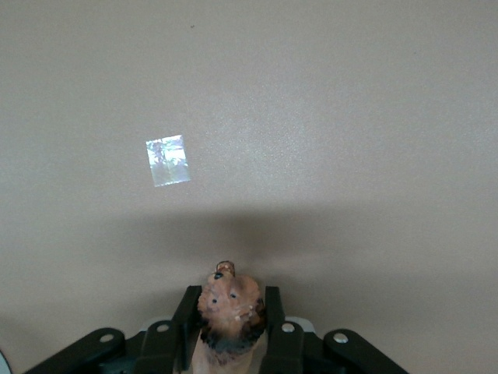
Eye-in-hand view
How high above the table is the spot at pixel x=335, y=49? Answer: approx. 0.0 centimetres
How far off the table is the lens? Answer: approx. 19.0 centimetres
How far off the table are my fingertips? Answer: approx. 2.8 centimetres
